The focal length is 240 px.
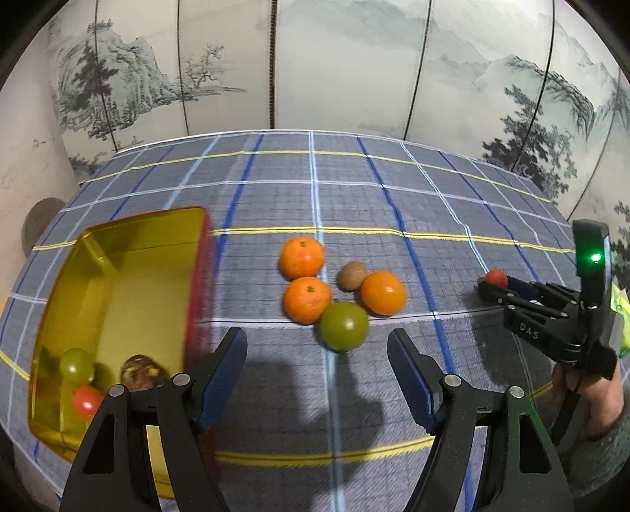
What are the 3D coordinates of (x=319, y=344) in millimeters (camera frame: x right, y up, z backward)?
(4, -61, -183)

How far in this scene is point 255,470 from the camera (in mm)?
116

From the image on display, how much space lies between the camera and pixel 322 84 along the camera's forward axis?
25.21 inches

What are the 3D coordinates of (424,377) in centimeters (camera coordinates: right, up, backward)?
(3.9, -4.0, -7.4)

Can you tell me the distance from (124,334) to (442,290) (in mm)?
313

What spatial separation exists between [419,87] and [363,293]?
0.838 metres

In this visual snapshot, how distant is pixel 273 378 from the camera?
162 millimetres

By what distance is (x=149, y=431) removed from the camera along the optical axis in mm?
118

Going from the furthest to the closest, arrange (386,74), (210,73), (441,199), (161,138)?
(161,138), (210,73), (386,74), (441,199)

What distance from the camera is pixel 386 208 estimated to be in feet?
0.993

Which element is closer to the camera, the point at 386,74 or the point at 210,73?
the point at 386,74

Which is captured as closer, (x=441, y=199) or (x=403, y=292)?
(x=403, y=292)

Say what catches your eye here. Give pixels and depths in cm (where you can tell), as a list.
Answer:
- green round fruit (343, 326): 16.1 cm
- checked-cloth counter (394, 197): 32.2 cm
- brown fruit (140, 372): 12.7 cm
- brown kiwi (351, 276): 20.4 cm
- small red fruit (88, 401)

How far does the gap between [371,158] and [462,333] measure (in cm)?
34.1

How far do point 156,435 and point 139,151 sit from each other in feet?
2.005

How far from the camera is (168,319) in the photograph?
0.182 m

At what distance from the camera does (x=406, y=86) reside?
2.043 feet

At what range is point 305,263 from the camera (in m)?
0.202
